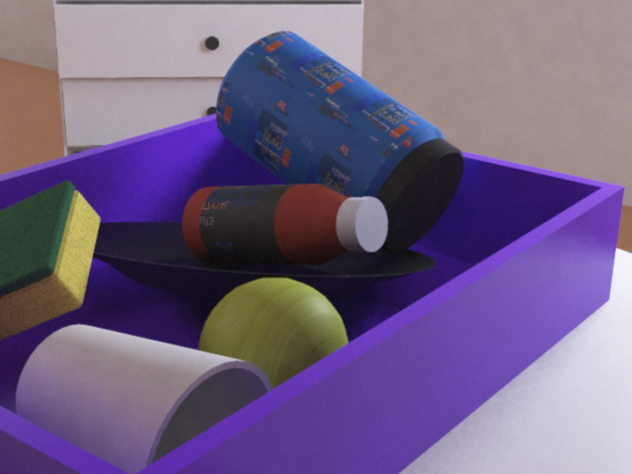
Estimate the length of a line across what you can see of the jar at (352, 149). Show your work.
True size ≈ 16.1 cm
Endpoints: (230, 66), (443, 211)
Apparent size = √((443 − 230)² + (211 − 66)²) = 258 px
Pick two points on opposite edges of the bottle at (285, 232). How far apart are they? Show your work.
True size ≈ 4.5 cm
Endpoints: (285, 185), (285, 264)
Apparent size = 264 − 185 = 79 px
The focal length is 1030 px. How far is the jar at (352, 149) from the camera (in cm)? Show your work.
Depth = focal length × true size / apparent size = 1030 × 16.1 / 258 = 64.3 cm
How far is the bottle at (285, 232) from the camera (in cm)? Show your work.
Depth = focal length × true size / apparent size = 1030 × 4.5 / 79 = 58.7 cm
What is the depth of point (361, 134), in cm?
60.4
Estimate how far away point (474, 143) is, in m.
3.462
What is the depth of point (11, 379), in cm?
53.6
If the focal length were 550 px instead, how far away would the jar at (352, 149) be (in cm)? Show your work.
Depth = focal length × true size / apparent size = 550 × 16.1 / 258 = 34.3 cm
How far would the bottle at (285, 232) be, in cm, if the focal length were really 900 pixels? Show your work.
Depth = focal length × true size / apparent size = 900 × 4.5 / 79 = 51.3 cm
